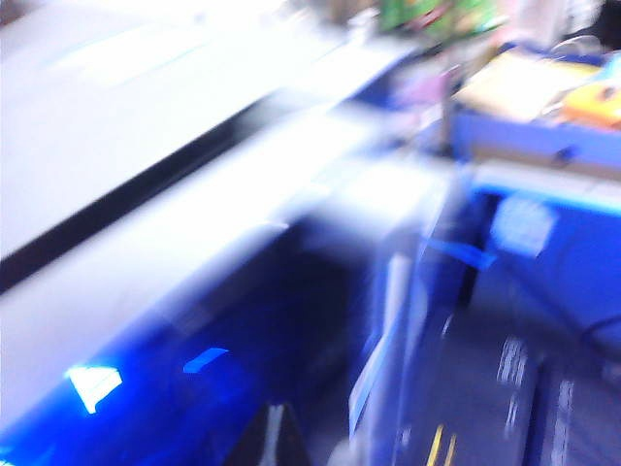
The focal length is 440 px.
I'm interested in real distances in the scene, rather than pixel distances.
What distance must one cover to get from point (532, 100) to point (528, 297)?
0.285 metres

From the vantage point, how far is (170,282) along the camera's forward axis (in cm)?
10.5

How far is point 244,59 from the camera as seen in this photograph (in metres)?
0.216

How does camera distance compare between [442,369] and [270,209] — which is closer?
[270,209]

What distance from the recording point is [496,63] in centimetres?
69.9

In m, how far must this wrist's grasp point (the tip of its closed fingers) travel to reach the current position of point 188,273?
0.039

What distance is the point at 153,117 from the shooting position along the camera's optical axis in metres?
0.172

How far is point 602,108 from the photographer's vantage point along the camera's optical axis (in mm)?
555

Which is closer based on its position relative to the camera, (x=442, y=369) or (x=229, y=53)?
(x=229, y=53)

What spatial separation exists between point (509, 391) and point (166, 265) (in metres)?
0.569

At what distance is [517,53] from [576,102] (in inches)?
7.72

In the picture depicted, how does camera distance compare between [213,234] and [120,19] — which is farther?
[120,19]

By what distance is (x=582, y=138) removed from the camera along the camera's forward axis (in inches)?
21.38

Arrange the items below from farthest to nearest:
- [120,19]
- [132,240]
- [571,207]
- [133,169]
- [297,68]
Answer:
1. [571,207]
2. [120,19]
3. [297,68]
4. [133,169]
5. [132,240]

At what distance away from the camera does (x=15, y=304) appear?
10.2cm

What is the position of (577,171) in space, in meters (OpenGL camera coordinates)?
(0.332, 0.080, -0.568)

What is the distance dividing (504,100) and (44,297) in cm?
63.5

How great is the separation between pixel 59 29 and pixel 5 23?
4.3 cm

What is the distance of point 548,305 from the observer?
65.3 cm

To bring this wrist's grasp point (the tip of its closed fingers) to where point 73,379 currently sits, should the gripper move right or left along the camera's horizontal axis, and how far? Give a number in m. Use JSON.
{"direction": "left", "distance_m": 0.039}

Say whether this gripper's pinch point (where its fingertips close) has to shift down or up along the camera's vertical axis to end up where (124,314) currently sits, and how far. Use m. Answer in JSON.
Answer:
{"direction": "up", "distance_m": 0.020}

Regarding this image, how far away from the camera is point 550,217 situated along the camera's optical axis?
1.848ft

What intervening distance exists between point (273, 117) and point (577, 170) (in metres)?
0.523

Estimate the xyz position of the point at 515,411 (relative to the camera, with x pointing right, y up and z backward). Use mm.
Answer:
(243, -218, -546)

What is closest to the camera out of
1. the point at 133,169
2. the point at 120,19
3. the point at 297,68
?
the point at 133,169

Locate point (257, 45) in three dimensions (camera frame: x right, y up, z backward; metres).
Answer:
(-0.032, 0.098, -0.231)

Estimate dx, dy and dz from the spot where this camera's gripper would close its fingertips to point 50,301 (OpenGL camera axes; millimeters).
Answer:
(-52, 22, -7)
